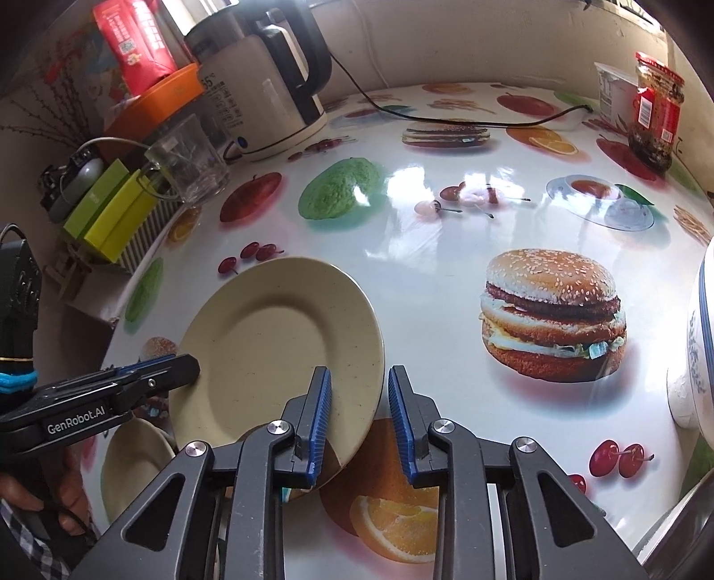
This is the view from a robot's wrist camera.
- the surface at (409, 511) vs the surface at (550, 309) farther: the surface at (550, 309)
- viewer distance to the surface at (395, 474): 0.108 metres
- the surface at (236, 353) distance to camera: 0.159 metres
